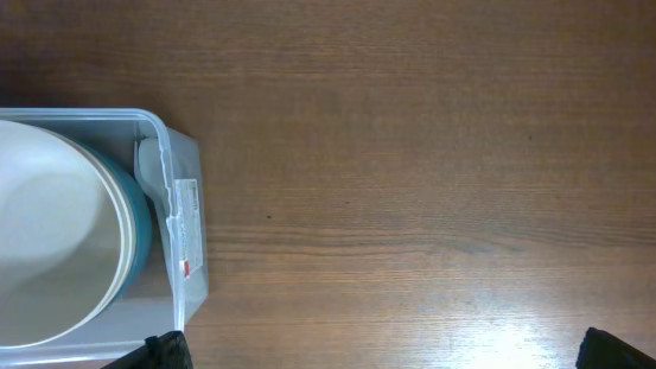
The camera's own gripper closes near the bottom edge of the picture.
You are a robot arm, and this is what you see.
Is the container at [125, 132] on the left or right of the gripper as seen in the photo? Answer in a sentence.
The container at [125, 132] lies to the gripper's left.
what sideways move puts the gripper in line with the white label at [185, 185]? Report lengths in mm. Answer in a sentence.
The lateral move that lines the hand up with the white label at [185, 185] is 162mm to the left.
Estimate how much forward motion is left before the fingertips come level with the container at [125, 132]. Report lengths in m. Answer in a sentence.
The fingertips would draw even with the container at [125, 132] after a forward move of 0.291m.
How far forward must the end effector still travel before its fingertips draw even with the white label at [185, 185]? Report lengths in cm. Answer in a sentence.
Counting only the direction the gripper points, the white label at [185, 185] is ahead of the jaw tips by 23.0cm.
